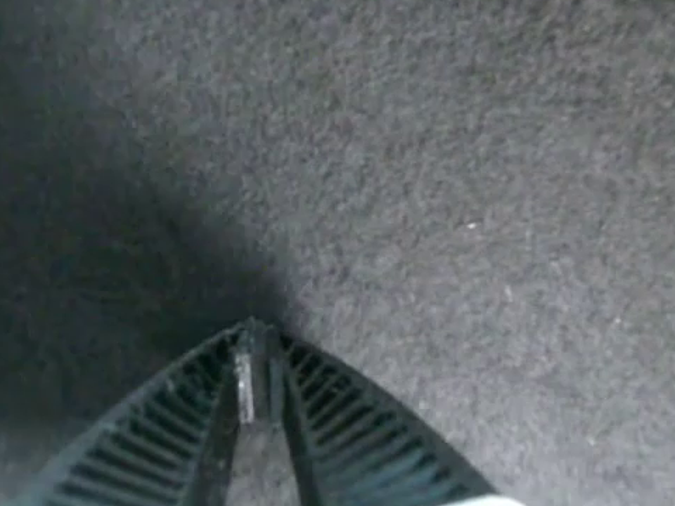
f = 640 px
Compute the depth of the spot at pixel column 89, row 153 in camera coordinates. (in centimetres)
Roughly 11.7 centimetres from the viewpoint.
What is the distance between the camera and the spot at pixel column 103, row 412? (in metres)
The camera is 0.119 metres from the spot at pixel column 103, row 412.
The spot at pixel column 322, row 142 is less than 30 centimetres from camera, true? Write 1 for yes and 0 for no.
1
